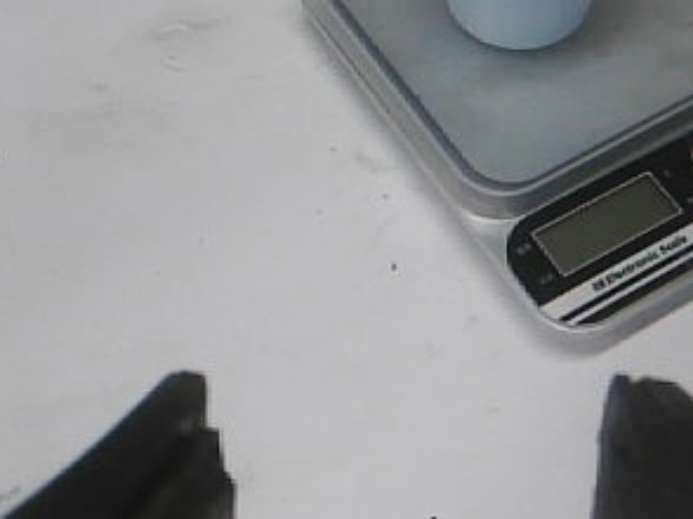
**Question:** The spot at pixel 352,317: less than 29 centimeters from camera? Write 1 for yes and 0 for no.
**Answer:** 0

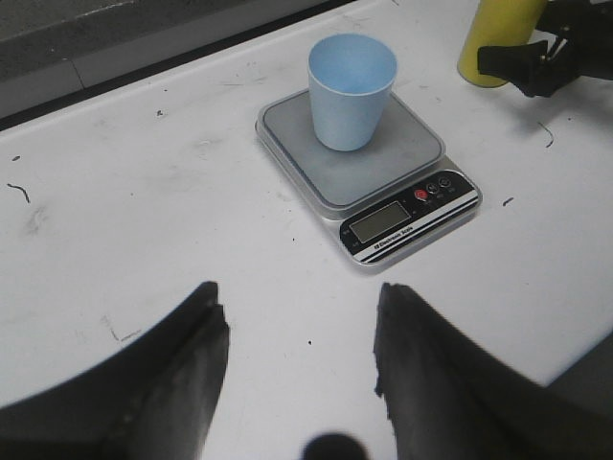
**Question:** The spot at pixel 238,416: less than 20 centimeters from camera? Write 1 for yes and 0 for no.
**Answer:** 0

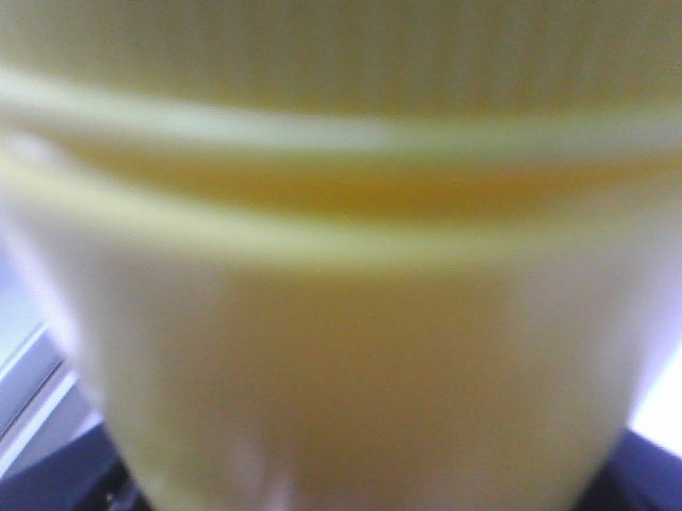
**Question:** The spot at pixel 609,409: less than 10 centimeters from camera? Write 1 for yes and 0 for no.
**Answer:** 0

